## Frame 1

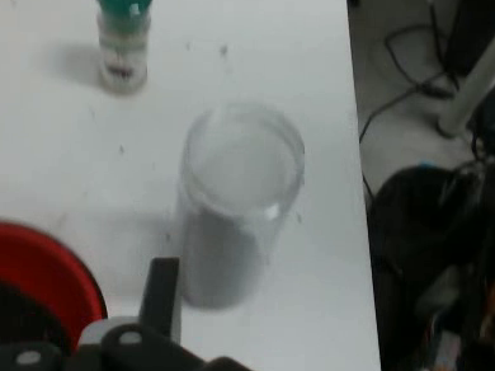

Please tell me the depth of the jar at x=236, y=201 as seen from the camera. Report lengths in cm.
38.5 centimetres
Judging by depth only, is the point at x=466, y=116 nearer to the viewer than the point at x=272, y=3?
no
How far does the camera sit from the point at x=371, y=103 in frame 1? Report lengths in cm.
128.9 centimetres
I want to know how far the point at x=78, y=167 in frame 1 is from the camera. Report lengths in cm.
56.7 centimetres
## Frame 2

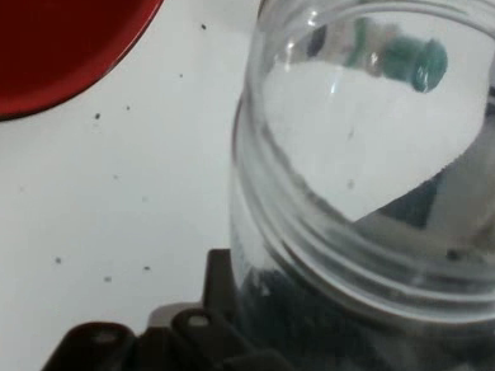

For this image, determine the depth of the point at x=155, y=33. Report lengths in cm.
37.4 centimetres
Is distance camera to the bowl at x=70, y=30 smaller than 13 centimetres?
no
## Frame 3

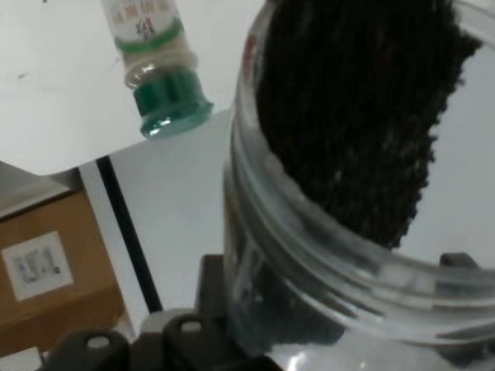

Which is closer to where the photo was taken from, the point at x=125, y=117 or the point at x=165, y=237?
the point at x=125, y=117
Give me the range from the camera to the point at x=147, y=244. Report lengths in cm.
99.6 centimetres
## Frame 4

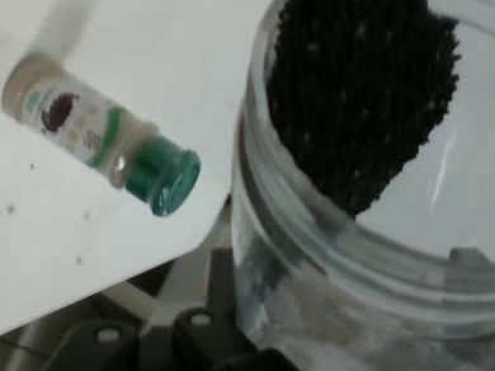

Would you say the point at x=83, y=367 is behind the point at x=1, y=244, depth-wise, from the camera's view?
no
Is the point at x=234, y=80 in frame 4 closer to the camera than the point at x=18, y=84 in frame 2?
no
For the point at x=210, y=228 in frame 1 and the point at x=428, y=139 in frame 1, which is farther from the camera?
the point at x=428, y=139 in frame 1
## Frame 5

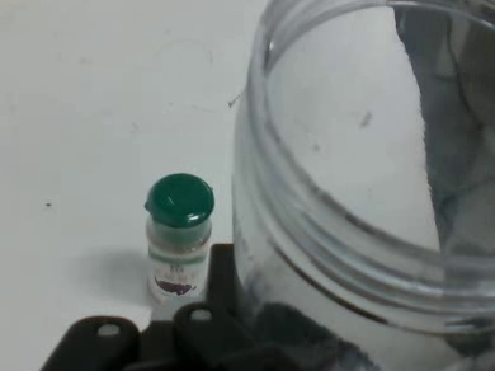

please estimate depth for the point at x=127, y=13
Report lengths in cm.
65.8 centimetres
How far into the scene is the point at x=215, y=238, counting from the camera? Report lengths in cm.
52.5 centimetres
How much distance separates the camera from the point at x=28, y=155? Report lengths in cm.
55.8 centimetres
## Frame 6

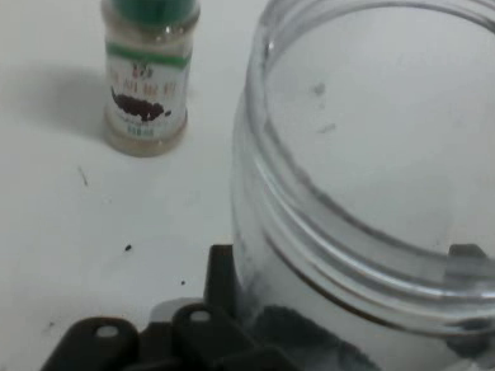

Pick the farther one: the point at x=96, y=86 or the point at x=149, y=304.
the point at x=96, y=86
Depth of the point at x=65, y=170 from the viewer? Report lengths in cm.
33.7 centimetres
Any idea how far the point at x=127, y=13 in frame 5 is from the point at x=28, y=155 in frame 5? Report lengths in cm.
17.0 centimetres
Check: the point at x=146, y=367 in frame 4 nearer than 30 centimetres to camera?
yes
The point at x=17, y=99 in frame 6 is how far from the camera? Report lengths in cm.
35.7 centimetres
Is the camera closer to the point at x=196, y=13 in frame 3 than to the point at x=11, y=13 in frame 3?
no
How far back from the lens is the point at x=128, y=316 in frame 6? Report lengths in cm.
30.1 centimetres
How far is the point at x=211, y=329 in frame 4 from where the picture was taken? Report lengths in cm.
13.9 centimetres
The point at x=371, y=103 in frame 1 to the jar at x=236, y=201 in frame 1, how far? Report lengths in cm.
94.0 centimetres
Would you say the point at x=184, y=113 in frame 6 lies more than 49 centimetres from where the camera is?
no
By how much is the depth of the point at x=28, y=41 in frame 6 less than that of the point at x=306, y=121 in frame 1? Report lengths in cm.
23.3 centimetres
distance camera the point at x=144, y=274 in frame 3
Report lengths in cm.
99.2 centimetres
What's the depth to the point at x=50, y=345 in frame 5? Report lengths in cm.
47.1 centimetres
